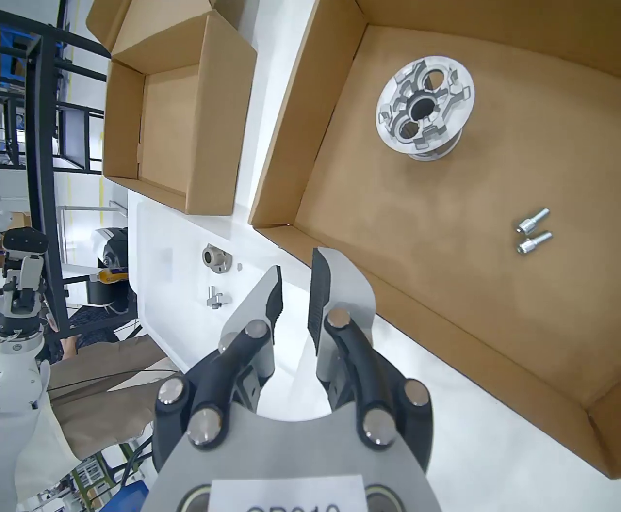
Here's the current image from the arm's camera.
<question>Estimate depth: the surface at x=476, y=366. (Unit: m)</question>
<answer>0.156 metres.</answer>
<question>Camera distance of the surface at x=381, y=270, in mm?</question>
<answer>227 millimetres.</answer>
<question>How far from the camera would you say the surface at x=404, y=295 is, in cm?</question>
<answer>21.3 centimetres.</answer>
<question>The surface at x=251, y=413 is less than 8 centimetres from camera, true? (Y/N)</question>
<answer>Y.</answer>
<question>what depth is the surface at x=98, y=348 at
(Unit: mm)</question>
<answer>860 millimetres.</answer>
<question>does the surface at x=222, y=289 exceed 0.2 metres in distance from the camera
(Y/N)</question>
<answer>Y.</answer>
